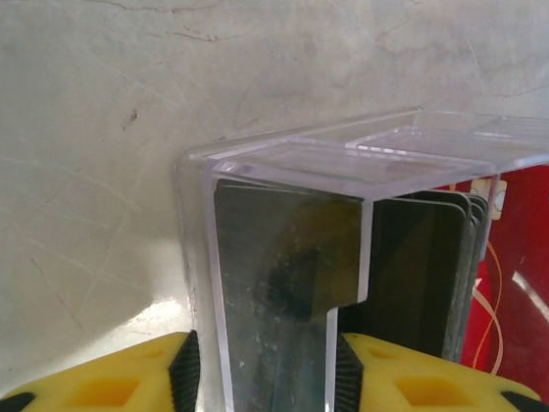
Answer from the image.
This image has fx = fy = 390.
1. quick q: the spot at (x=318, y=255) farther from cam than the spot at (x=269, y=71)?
No.
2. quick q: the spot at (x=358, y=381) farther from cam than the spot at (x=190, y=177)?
No.
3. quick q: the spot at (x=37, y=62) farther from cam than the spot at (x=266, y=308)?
No.
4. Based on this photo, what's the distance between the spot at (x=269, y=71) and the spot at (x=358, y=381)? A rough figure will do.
8 centimetres.
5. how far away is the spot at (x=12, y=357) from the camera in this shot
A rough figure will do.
8 centimetres.
